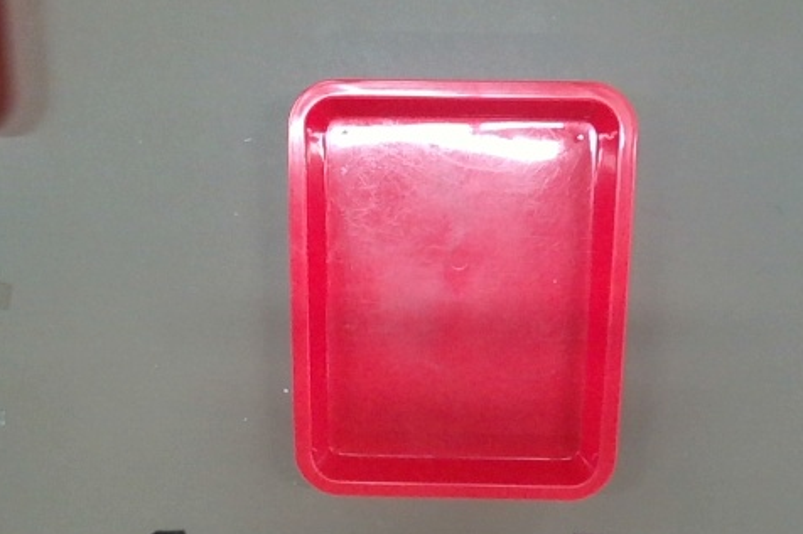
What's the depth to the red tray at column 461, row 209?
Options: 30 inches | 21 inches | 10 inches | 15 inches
21 inches
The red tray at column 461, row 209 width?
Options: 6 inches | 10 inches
10 inches
